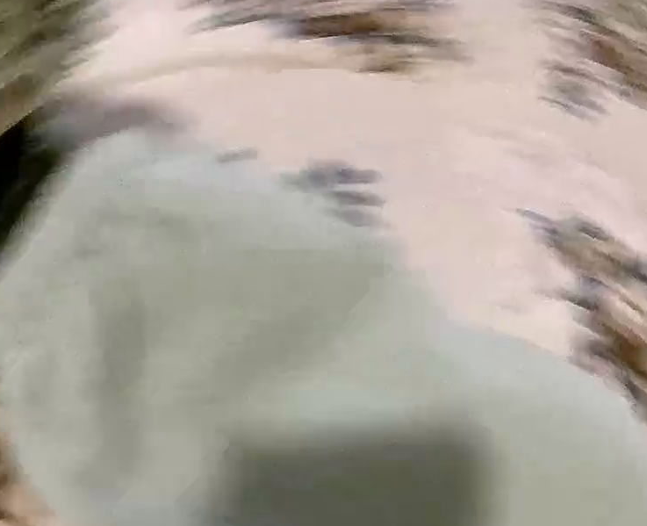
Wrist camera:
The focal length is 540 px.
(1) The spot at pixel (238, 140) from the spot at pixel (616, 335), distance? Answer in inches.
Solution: Around 11.5 in.
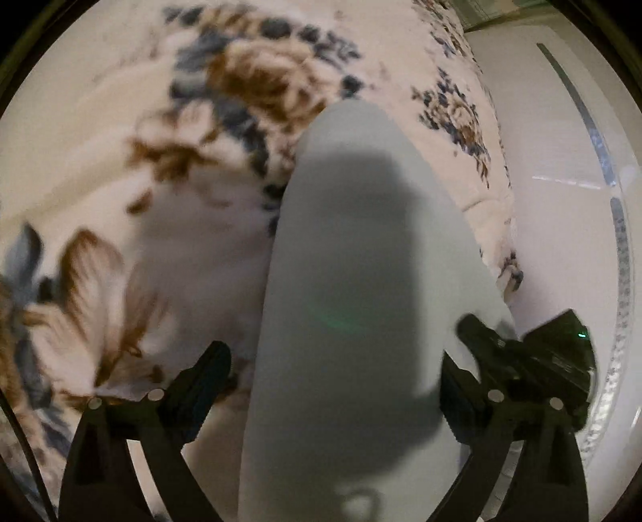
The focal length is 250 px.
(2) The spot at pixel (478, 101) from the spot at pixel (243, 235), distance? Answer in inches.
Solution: Around 20.6 in.
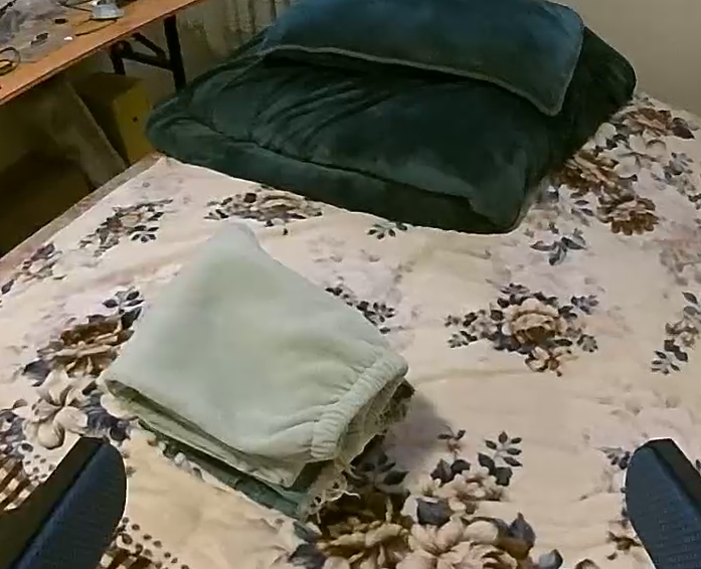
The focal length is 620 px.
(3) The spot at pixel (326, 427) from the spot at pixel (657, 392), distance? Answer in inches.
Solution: Around 21.7 in.
